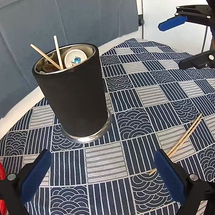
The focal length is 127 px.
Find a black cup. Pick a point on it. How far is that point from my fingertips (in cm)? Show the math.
Where the fingertips would meet: at (101, 147), depth: about 13.1 cm
Black cup: at (73, 95), depth: about 17.1 cm
Forward = object depth - fingertip depth = 17.1 - 13.1 = 4.0 cm
Right of the fingertips: about -3.9 cm
Down from the fingertips: about -6.1 cm
Total distance = sqrt(forward^2 + right^2 + down^2) = sqrt(4.0^2 + (-3.9)^2 + (-6.1)^2) = 8.3 cm
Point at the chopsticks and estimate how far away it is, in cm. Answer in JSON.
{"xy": [182, 139], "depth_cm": 22.7}
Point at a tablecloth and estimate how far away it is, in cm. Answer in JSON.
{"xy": [106, 166], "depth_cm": 22.1}
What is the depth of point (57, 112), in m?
0.21
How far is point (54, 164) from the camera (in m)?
0.23
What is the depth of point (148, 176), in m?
0.20
